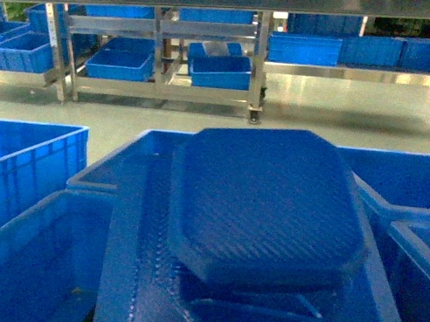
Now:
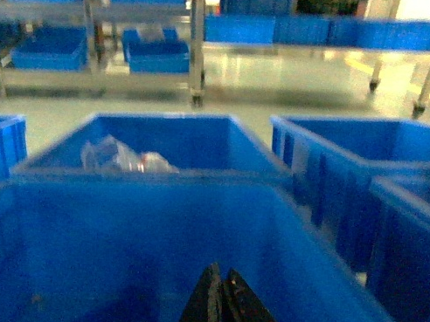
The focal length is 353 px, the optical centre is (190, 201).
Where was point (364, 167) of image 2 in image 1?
[386, 209]
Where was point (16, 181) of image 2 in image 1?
[70, 192]
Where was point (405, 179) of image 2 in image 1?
[426, 226]
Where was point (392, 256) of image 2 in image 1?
[402, 298]
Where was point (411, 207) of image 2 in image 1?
[418, 255]
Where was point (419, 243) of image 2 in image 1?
[425, 291]
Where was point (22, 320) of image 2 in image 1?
[62, 309]
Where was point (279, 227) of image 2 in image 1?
hidden
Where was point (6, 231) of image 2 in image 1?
[58, 233]
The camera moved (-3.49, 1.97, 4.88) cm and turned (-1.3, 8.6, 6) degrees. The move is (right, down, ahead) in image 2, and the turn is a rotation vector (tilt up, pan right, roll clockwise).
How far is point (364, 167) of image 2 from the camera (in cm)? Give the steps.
Same point in image 1: (386, 209)
Lens distortion: small
Without the rotation = (386, 209) rotated by (1.3, -8.6, -6) degrees = (321, 184)
Shift in x = 321 - 364 = -43 px
Pixels from centre = 321 - 190 = 131 px
Depth = (focal length * move right - pixels from centre * move ahead) / shift = (353 * (-3.49) - 131 * 4.88) / (-43) = (-1231.97 - 639.28) / (-43) = -1871.25 / (-43) = 43.5 cm
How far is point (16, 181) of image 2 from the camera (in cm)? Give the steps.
Same point in image 1: (70, 192)
Lens distortion: small
Without the rotation = (70, 192) rotated by (1.3, -8.6, -6) degrees = (6, 199)
Shift in y = 199 - 181 = 18 px
Pixels from centre = 199 - 201 = -2 px
Depth = (focal length * move down - pixels from centre * move ahead) / shift = (353 * 1.97 - (-2) * 4.88) / 18 = (695.41 - (-9.76)) / 18 = 705.17 / 18 = 39.2 cm
